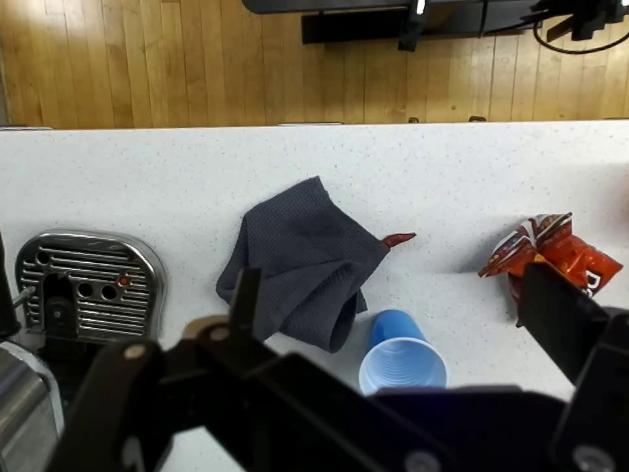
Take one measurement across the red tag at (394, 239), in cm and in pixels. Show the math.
True size ~ 3.9 cm
Edge pixels: (383, 243), (414, 233)
Size in the image = sqrt((414 - 383)**2 + (243 - 233)**2) = 33 px
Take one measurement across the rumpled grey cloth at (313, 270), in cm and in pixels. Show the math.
True size ~ 18.3 cm
Edge pixels: (241, 224), (366, 305)
Size in the image = sqrt((366 - 241)**2 + (305 - 224)**2) = 149 px
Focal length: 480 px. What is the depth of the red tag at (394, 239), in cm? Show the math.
Depth = focal length * true size / size in the image = 480 * 3.9 / 33 = 56.7 cm
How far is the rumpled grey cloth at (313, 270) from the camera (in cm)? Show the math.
Depth = focal length * true size / size in the image = 480 * 18.3 / 149 = 59.0 cm
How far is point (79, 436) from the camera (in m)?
0.085
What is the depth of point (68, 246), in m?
0.582
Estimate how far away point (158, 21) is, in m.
1.378
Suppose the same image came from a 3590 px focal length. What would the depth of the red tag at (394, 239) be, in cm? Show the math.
Depth = focal length * true size / size in the image = 3590 * 3.9 / 33 = 424.3 cm
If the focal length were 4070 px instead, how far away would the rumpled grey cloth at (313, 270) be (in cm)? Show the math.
Depth = focal length * true size / size in the image = 4070 * 18.3 / 149 = 499.9 cm
